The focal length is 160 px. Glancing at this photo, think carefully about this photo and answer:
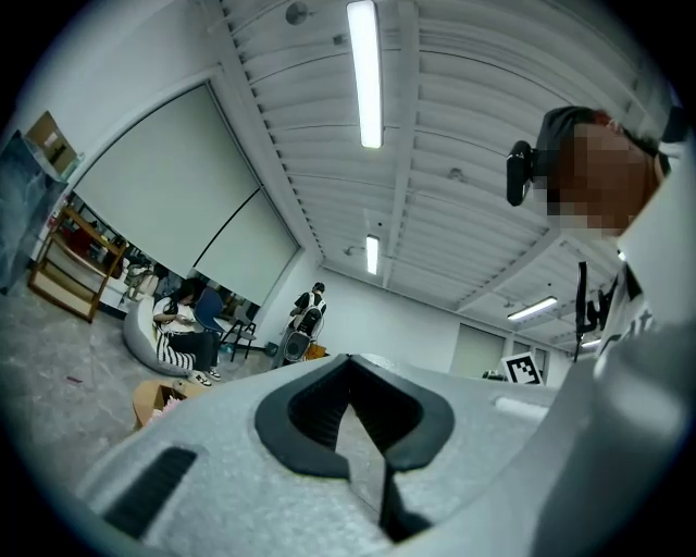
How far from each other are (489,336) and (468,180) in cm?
422.4

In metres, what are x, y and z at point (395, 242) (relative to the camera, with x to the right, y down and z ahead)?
(0.761, -0.518, 2.578)

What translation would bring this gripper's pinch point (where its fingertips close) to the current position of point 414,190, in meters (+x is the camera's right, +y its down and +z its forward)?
(0.797, -1.059, 1.676)

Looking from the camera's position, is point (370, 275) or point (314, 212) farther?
point (370, 275)

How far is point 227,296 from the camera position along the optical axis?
8.254 ft

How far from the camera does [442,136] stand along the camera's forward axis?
3.740 feet

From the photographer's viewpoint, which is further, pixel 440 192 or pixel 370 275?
pixel 370 275

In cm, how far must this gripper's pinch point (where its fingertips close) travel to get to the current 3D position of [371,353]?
397.6

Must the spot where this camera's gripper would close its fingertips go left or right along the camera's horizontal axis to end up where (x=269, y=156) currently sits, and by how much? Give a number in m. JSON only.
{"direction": "left", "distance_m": 1.176}

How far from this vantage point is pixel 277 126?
1646 mm

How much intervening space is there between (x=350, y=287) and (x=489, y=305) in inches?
136.23

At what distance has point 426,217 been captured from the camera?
6.712 ft

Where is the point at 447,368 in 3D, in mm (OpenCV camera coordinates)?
(2338, 2228, 3221)

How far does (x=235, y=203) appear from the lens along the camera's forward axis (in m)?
2.077

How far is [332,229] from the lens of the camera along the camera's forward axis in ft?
10.907

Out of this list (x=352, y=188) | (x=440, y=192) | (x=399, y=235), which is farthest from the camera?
(x=399, y=235)

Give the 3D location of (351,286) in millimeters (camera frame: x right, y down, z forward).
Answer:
(96, 346, 4451)

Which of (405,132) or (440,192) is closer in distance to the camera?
(405,132)

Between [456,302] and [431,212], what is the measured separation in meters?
2.757

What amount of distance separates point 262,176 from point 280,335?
3511mm

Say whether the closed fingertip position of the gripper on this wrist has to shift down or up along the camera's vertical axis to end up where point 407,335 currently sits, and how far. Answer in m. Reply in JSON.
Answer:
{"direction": "down", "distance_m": 1.438}

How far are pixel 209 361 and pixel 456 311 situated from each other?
4644 millimetres

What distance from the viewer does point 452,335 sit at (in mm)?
3557

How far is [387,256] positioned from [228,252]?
8.852 feet

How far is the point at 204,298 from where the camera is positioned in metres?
1.882

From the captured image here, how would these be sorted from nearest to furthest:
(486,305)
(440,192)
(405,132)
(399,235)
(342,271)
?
(405,132) → (440,192) → (399,235) → (486,305) → (342,271)

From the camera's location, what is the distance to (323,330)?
396.9cm
